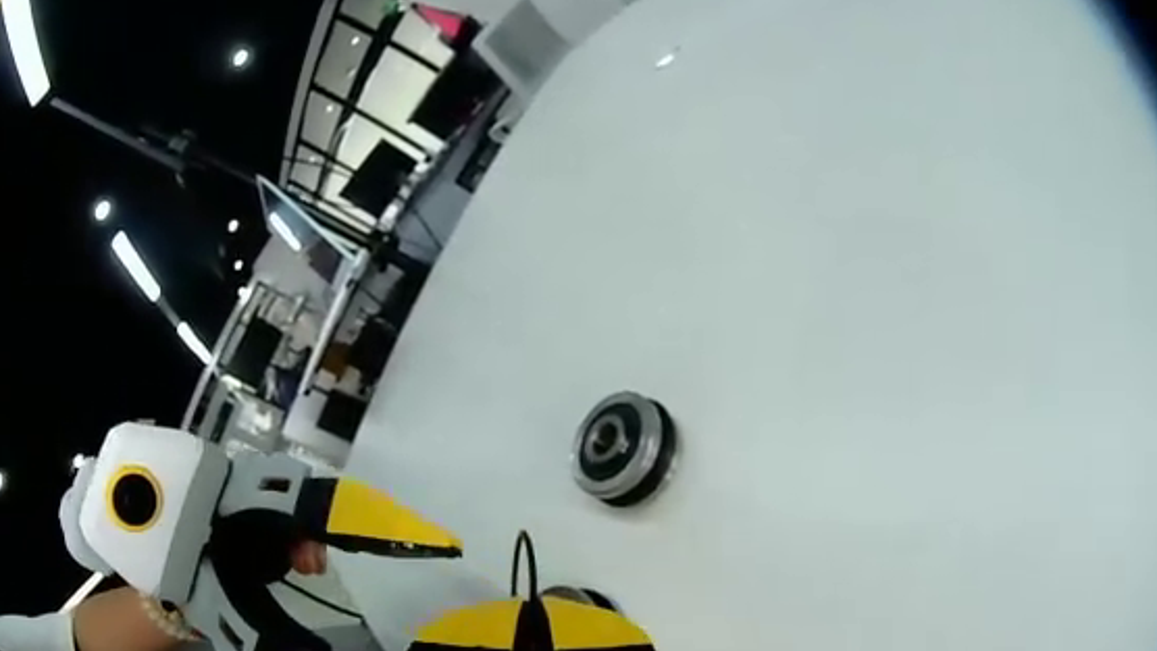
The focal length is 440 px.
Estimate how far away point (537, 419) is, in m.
0.24
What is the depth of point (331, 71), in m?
2.90
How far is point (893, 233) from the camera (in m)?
0.11
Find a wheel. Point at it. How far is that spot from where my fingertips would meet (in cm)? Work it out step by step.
Where the fingertips would meet: pixel (544, 585), depth ≈ 12.5 cm
Wheel: pixel (621, 444), depth ≈ 15.2 cm
Ahead = object depth - fingertip depth = 15.2 - 12.5 = 2.7 cm
Right of the fingertips ≈ 2.8 cm
Down from the fingertips ≈ -4.1 cm
Total distance = √(ahead² + right² + down²) = √(2.7² + 2.8² + (-4.1)²) = 5.7 cm
